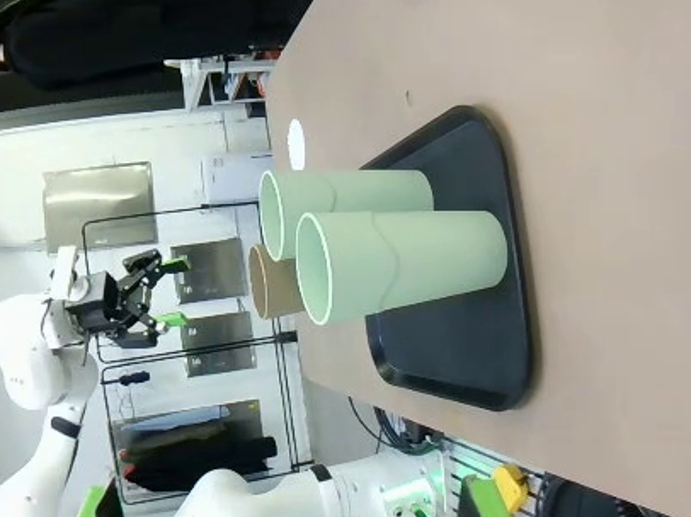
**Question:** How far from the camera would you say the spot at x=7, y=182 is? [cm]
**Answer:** Depth: 387.9 cm.

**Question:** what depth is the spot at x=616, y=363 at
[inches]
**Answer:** Roughly 15.3 in.

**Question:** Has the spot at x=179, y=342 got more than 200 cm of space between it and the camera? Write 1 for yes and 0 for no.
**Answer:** 1

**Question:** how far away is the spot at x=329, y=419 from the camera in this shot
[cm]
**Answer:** Roughly 380.1 cm from the viewpoint.

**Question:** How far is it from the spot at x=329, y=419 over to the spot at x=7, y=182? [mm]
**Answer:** 2752 mm or so.

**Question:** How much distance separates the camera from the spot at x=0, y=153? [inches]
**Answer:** 153.3 in, roughly.

